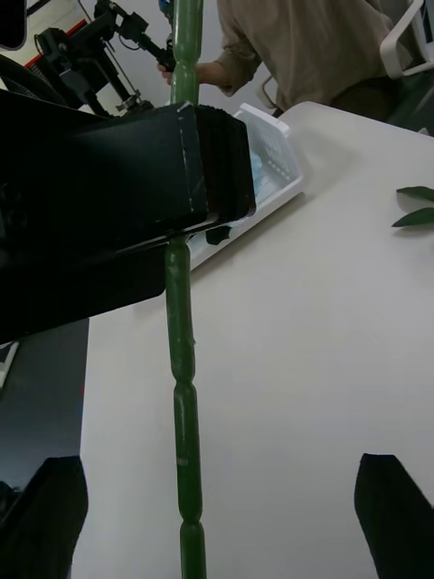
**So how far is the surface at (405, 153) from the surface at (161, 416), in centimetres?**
55.1 centimetres

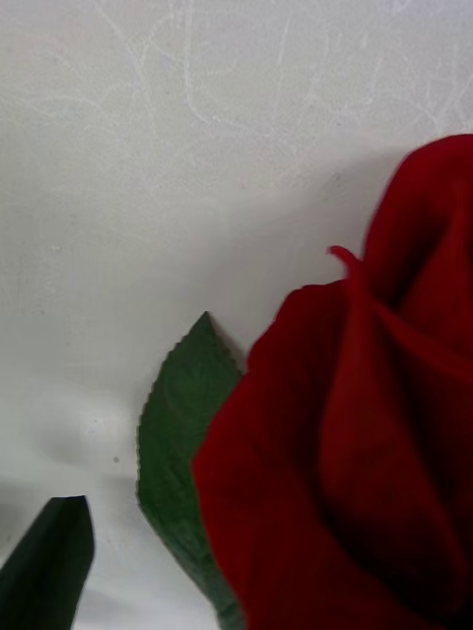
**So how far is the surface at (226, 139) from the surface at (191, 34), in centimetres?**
1.8 centimetres

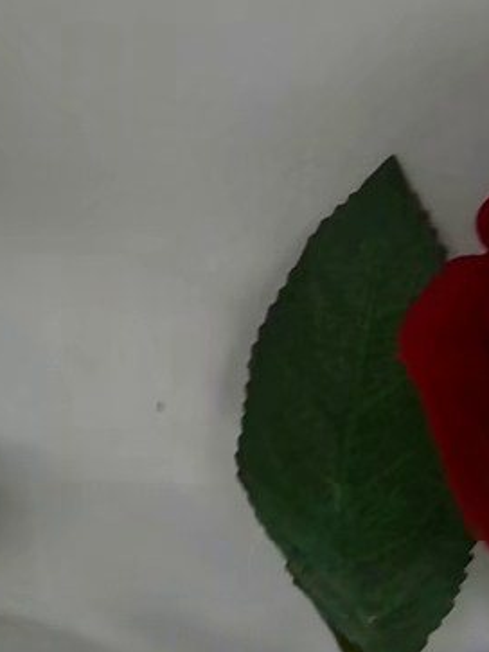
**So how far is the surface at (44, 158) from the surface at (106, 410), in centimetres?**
4.6 centimetres

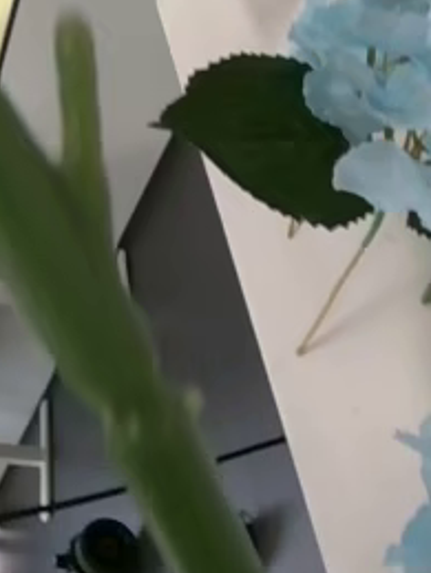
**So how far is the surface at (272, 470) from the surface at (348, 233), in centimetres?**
164.3 centimetres

